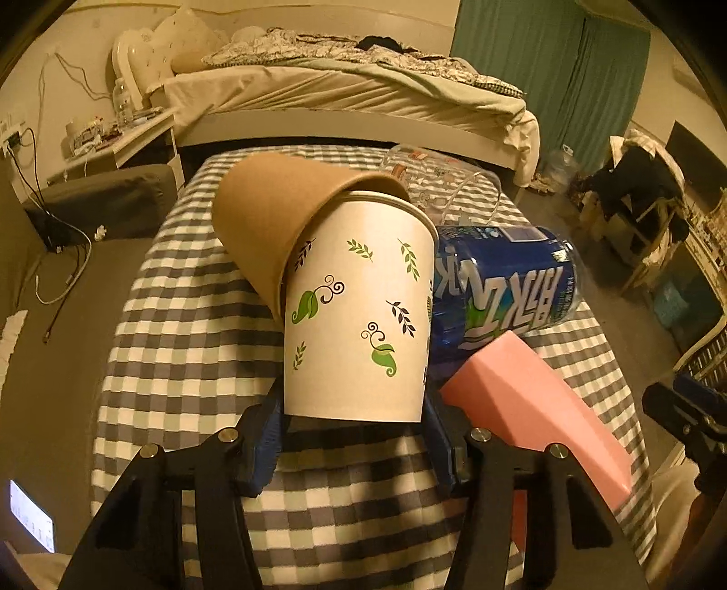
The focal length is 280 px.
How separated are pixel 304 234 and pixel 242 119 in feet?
3.96

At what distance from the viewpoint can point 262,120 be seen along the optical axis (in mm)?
930

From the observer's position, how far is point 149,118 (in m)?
0.63

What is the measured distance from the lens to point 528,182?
3.925 feet

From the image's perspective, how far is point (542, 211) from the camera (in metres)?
1.50

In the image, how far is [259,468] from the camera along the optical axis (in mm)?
69

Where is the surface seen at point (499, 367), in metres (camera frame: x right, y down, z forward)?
(0.057, 0.022, 0.097)

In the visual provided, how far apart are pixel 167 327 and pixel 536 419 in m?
0.19

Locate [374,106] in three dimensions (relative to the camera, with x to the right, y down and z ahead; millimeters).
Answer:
(90, -862, 950)

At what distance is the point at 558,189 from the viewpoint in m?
1.77

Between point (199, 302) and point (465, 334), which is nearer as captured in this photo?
point (465, 334)

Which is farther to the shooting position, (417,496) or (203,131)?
(203,131)

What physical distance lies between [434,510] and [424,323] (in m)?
0.09

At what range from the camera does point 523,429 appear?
0.270 feet

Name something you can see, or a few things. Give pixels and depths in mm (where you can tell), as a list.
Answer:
- sofa [50,318]
- checked tablecloth [191,327]: 142 mm
- pink faceted cup [541,409]: 82 mm
- blue-labelled plastic bottle [505,291]: 109 mm
- brown paper cup [268,218]: 98 mm

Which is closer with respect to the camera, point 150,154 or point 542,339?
point 542,339

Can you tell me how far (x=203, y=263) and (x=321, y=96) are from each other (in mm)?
1114

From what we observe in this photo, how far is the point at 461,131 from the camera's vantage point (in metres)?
1.02
